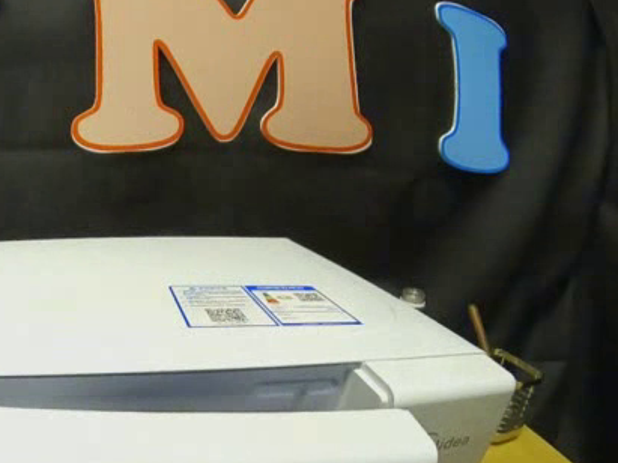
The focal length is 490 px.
Of pixel <354, 125> and pixel <238, 457>, the one sitting further away is pixel <354, 125>.
From the lens, pixel <375, 250> is about 63.6 centimeters away.
Comparing pixel <345, 187> and pixel <293, 283>, the smaller distance from the camera belongs to pixel <293, 283>.
The distance between the camera and pixel <6, 169> comes out to 44.4 centimeters.
Between pixel <354, 125> and pixel <375, 250>, the distance is 18.0 centimeters.
The camera sees pixel <194, 397> at a depth of 15.8 centimeters.
A straight line from pixel <6, 169> to pixel <293, 283> would be 36.4 centimeters long.
Going straight from pixel <194, 397> to pixel <238, 457> covers 4.9 centimeters.
